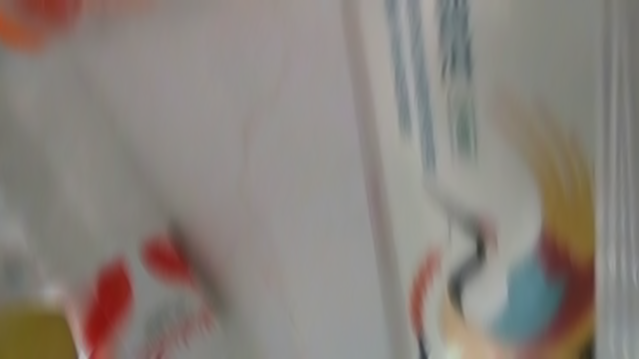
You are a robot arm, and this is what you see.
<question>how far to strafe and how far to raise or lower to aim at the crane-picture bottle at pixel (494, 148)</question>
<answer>right by 14 mm and up by 11 mm</answer>
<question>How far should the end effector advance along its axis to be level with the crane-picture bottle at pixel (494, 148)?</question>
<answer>33 mm</answer>
